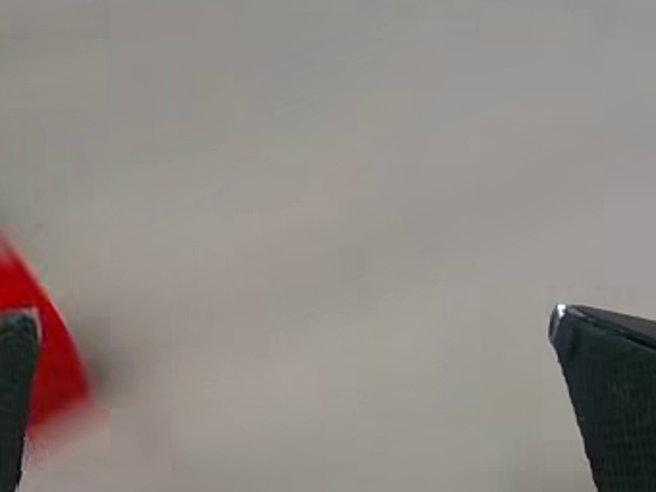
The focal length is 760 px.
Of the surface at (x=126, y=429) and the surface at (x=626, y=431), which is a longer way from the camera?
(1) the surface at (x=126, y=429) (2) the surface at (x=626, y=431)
(1) the surface at (x=126, y=429)

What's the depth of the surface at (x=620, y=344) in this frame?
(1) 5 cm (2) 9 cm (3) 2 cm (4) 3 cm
(2) 9 cm

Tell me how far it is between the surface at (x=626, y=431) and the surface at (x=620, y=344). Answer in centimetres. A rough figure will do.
1 cm

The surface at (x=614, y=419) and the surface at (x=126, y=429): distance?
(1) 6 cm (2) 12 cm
(2) 12 cm

